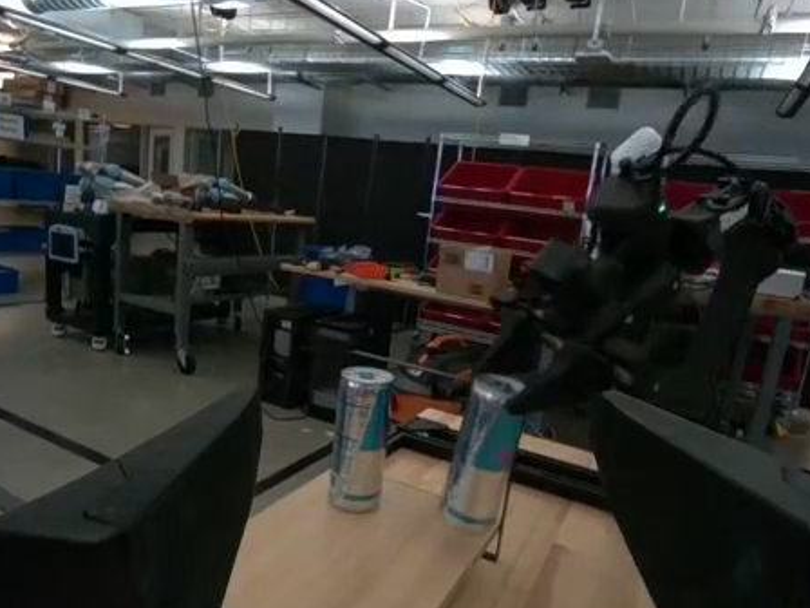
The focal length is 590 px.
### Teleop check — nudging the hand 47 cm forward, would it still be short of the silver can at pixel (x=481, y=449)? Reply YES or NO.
NO

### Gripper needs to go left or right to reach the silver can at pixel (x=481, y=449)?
right

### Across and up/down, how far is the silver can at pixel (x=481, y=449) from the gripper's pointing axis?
right by 7.1 cm, then down by 22.8 cm

